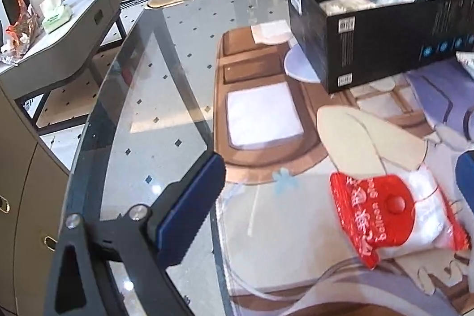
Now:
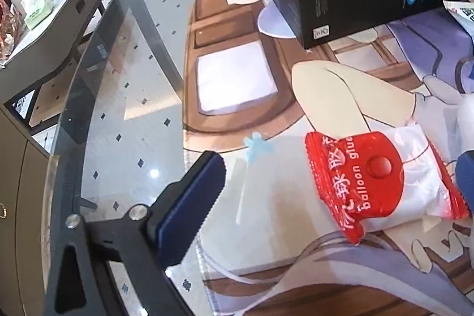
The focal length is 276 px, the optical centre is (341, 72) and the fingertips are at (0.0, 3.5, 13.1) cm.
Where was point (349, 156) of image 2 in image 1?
[370, 195]
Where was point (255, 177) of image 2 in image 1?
[282, 208]
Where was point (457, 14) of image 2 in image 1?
[468, 65]
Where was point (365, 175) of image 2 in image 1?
[383, 211]
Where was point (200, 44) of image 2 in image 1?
[229, 80]
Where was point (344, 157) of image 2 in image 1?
[365, 195]
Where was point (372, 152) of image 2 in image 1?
[389, 191]
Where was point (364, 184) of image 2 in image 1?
[381, 219]
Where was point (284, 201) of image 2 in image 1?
[308, 230]
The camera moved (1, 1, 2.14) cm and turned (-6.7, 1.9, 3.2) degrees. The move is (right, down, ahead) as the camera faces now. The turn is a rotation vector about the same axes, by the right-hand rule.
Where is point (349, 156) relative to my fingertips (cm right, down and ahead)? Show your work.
Match in image 1: (370, 195)
Lens distortion: too large to triangulate
Depth by eye ≈ 12.3 cm
Right of the camera ≈ 0.4 cm
Down from the camera ≈ 3.9 cm
Offset = (right, down, depth) - fingertips = (0.4, 3.9, 12.3) - (0.0, 3.5, 13.1) = (0.4, 0.4, -0.8) cm
Would closing now pinch that exact spot? yes
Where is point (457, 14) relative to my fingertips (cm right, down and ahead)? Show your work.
Match in image 1: (468, 65)
Lens distortion: too large to triangulate
Depth by eye ≈ 22.5 cm
Right of the camera ≈ 10.2 cm
Down from the camera ≈ -5.2 cm
Offset = (right, down, depth) - fingertips = (10.2, -5.2, 22.5) - (0.0, 3.5, 13.1) = (10.2, -8.7, 9.4) cm
Would closing now pinch that exact spot? no
